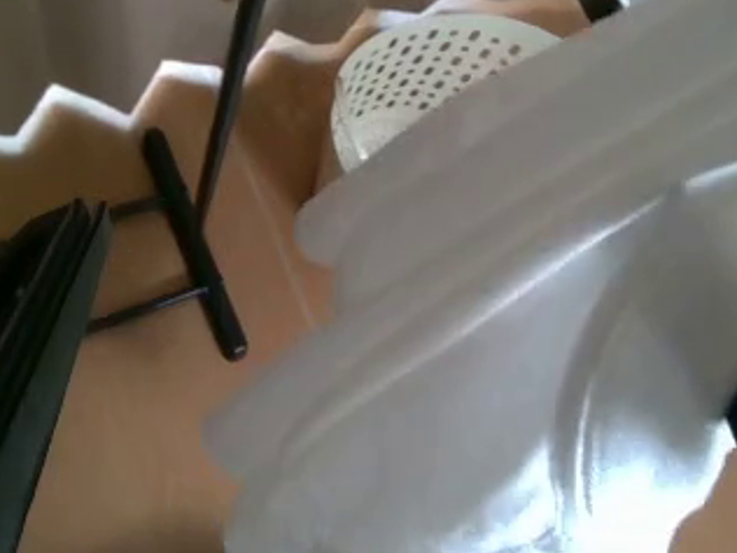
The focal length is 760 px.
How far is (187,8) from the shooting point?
1205 millimetres

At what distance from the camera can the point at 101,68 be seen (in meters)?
1.205

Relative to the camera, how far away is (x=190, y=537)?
112.6 cm

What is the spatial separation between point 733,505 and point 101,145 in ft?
4.085

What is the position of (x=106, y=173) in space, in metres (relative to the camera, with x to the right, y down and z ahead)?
(-0.450, -0.175, 1.274)

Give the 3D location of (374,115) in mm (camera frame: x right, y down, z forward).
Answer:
(9, -292, 1377)

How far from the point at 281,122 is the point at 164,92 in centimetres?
21.8

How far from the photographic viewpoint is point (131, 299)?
1224 mm

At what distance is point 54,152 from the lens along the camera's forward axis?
1260 millimetres

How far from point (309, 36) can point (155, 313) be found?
23.25 inches

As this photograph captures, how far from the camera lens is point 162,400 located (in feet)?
3.911

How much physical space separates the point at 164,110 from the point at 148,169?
12.0 cm

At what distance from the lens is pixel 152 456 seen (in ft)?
3.799

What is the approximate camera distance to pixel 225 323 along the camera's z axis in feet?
4.054

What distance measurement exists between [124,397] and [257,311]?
256 mm

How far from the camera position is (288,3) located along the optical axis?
1.269 meters

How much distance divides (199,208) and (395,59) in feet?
1.301

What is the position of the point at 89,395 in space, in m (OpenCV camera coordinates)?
(-0.431, 0.184, 1.156)
